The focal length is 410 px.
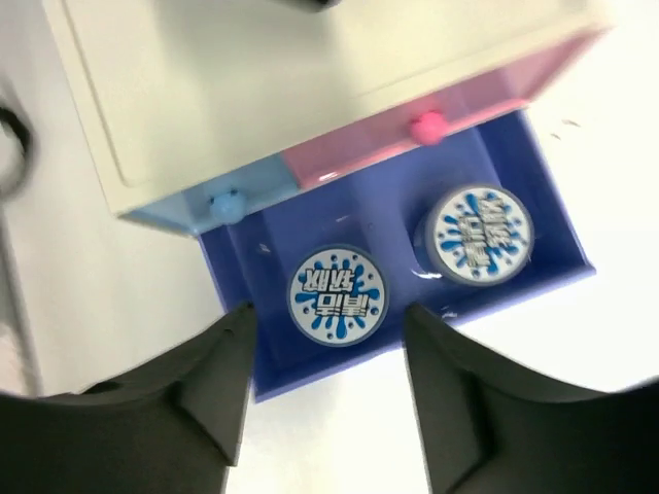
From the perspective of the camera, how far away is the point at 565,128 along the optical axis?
0.326 metres

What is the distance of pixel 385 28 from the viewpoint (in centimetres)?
17.6

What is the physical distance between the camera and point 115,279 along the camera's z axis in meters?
0.333

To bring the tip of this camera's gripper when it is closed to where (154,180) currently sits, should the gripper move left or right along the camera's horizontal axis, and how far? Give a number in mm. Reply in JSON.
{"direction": "left", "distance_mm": 76}

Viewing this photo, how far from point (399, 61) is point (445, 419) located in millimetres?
146

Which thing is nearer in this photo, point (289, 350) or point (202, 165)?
point (202, 165)

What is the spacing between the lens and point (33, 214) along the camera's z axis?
34.2cm

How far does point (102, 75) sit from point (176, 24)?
4.1cm

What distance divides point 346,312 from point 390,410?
0.371 feet

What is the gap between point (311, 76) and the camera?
0.176 metres

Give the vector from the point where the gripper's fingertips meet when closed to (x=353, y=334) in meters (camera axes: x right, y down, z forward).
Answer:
(0.013, 0.029, 0.100)

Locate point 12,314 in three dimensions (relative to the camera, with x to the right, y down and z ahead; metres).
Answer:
(-0.270, 0.052, 0.334)

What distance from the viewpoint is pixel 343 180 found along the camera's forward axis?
33.0 centimetres

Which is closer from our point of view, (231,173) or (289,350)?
(231,173)

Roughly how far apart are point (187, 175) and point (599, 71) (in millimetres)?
340

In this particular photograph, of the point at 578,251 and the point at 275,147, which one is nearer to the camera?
the point at 275,147

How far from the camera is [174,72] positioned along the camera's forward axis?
17.9 centimetres

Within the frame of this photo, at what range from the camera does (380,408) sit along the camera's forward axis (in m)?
0.314

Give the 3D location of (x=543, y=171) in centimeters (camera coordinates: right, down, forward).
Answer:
(13.1, -5.1, 25.6)

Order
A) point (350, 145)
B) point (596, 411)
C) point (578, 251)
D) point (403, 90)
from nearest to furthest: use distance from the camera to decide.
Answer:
point (596, 411) → point (403, 90) → point (350, 145) → point (578, 251)

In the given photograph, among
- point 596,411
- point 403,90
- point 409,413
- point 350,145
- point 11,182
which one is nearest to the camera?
point 596,411

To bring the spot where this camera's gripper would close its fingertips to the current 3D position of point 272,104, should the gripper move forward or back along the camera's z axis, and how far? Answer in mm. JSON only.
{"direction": "forward", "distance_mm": 26}

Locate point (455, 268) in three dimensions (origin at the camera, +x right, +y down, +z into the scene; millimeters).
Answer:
(73, 10, 249)

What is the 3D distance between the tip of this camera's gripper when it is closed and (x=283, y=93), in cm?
9.7

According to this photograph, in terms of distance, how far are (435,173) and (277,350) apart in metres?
0.190

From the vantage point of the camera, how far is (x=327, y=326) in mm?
249

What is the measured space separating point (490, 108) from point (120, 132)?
0.196 metres
